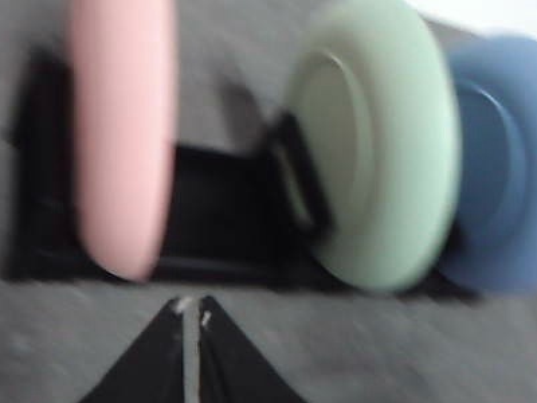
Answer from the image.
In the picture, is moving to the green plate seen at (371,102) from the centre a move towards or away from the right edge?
towards
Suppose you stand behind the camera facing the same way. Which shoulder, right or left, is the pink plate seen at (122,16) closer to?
left
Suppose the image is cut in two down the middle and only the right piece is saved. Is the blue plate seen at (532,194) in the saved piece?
yes
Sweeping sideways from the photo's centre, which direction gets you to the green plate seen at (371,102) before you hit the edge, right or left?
right
